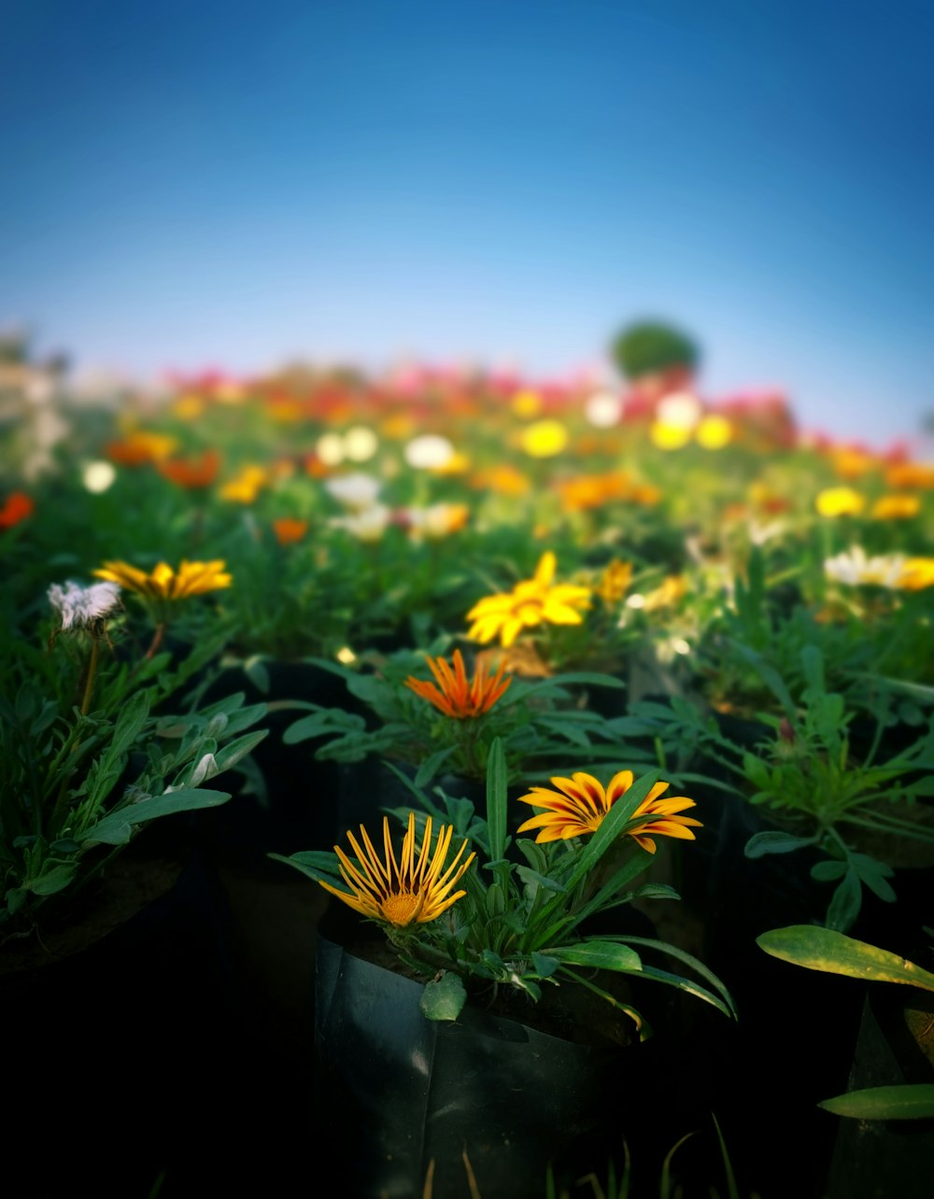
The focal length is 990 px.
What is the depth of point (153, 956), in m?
0.44
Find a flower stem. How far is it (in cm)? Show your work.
Pixel: (90, 674)
Edges: (84, 714), (96, 631)
Apparent span = √((96 − 84)² + (714 − 631)²) = 84 px
Physical span ≈ 4.0 cm
Distance = focal length × physical span / apparent span = 990 × 4.0 / 84 = 47.1 cm
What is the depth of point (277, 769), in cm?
69.5
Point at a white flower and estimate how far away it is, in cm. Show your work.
Pixel: (865, 569)
Edges: (824, 566), (903, 570)
Apparent span = √((903 − 824)² + (570 − 566)²) = 79 px
Physical span ≈ 6.2 cm
Distance = focal length × physical span / apparent span = 990 × 6.2 / 79 = 77.7 cm
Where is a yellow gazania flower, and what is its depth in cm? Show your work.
Pixel: (595, 806)
Edges: (520, 801), (700, 823)
Apparent span = √((700 − 520)² + (823 − 801)²) = 181 px
Physical span ≈ 7.7 cm
Distance = focal length × physical span / apparent span = 990 × 7.7 / 181 = 42.1 cm
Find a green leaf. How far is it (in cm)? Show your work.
Pixel: (148, 811)
Edges: (76, 839), (228, 792)
Apparent span = √((228 − 76)² + (839 − 792)²) = 159 px
Physical span ≈ 6.6 cm
Distance = focal length × physical span / apparent span = 990 × 6.6 / 159 = 41.1 cm
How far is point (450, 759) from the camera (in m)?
0.56
